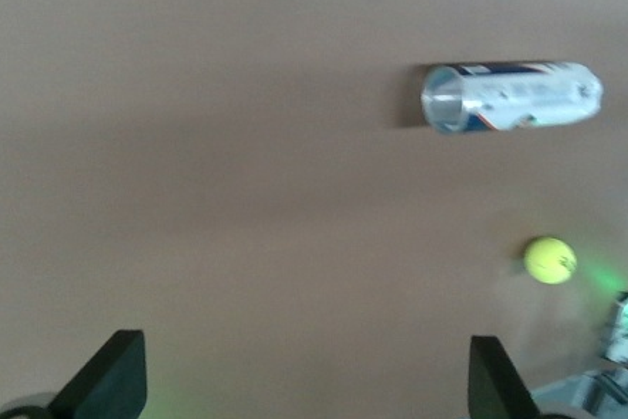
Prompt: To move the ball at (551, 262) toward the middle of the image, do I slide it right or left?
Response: left

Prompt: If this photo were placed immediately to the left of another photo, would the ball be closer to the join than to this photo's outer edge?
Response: yes

